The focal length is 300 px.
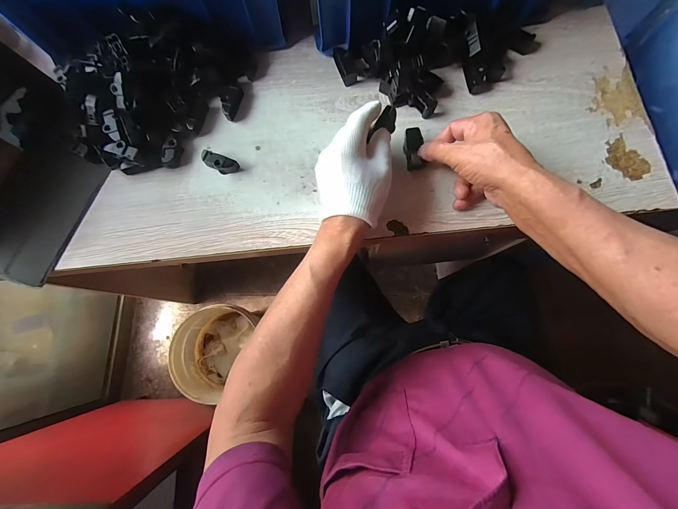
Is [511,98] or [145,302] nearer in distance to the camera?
[511,98]

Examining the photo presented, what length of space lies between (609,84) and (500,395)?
1.430 ft

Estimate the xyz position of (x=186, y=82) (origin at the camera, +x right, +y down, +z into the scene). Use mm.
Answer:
(-198, -223, 389)

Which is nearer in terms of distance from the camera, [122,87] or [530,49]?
[122,87]

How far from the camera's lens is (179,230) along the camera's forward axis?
0.375m

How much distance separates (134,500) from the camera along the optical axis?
1.351 feet

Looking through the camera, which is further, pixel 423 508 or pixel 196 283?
pixel 196 283

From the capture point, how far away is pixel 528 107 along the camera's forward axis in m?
0.406

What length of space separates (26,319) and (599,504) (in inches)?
56.36

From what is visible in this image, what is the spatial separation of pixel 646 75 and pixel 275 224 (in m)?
0.929

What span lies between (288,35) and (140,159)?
268mm

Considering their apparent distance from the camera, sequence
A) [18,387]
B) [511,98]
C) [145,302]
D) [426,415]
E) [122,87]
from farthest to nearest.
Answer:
[145,302] → [18,387] → [511,98] → [122,87] → [426,415]

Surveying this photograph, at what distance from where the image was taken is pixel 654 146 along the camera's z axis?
39.1 cm

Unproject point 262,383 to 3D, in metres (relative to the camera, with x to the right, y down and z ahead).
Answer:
(-0.074, 0.122, 0.288)

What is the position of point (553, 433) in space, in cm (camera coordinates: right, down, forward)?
(15.7, 13.1, 22.6)

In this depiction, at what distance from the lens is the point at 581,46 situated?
43.1 cm

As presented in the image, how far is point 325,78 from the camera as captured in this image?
0.422 m

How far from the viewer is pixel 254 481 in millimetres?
235

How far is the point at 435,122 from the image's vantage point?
0.403 m

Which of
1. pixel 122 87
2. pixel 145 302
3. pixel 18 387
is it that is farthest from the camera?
pixel 145 302

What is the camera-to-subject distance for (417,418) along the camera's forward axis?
0.993 ft

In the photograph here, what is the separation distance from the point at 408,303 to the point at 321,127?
819 millimetres

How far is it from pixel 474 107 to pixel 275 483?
1.550 feet
